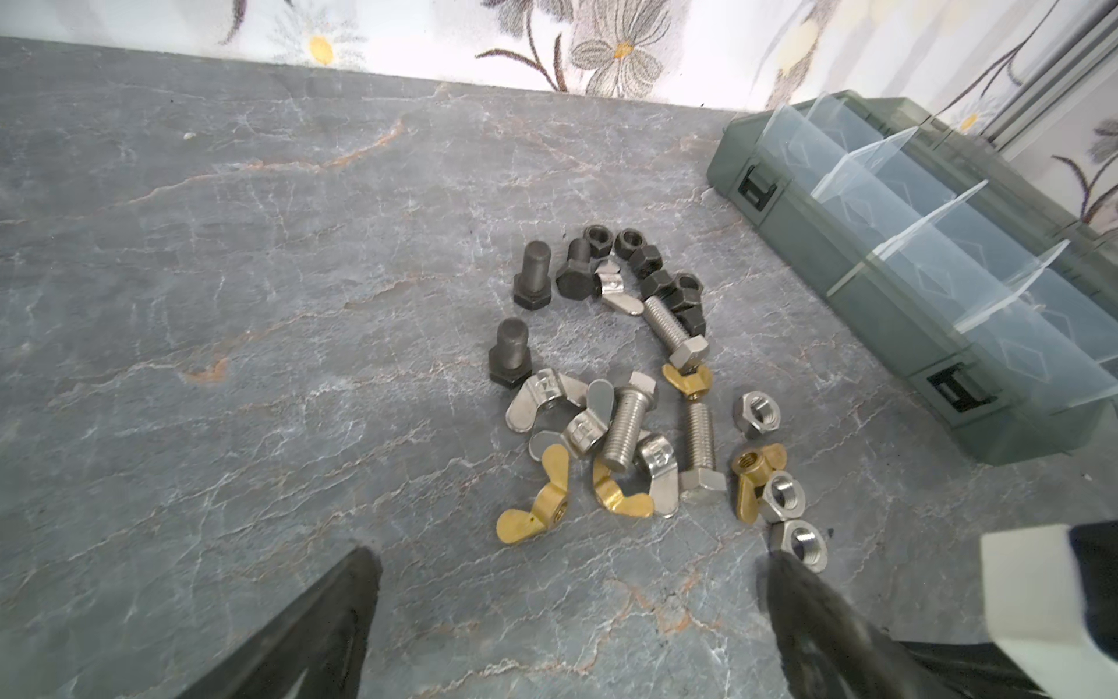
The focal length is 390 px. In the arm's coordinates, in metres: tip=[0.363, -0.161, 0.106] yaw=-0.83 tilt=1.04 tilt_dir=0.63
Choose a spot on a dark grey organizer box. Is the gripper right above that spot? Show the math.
Dark grey organizer box: at (877, 327)
Where the gripper would land: (526, 589)
Error right in the image ≈ 0.244 m
Error up in the image ≈ 0.152 m
Image right, in the arm's axes = (cos(yaw), sin(yaw)) = (cos(-0.83), sin(-0.83)) = (0.675, -0.738)
Image up, in the arm's axes = (-sin(yaw), cos(yaw)) = (0.738, 0.675)
Move = error right * image right + error up * image up = 0.244 * (0.675, -0.738) + 0.152 * (0.738, 0.675) = (0.277, -0.077) m
Goal = tip + move = (0.363, -0.161) + (0.277, -0.077) = (0.640, -0.238) m
Length of the move = sqrt(0.277^2 + (-0.077)^2) = 0.288 m
Lined up (within 0.02 m)? 0.288 >= 0.02, so no
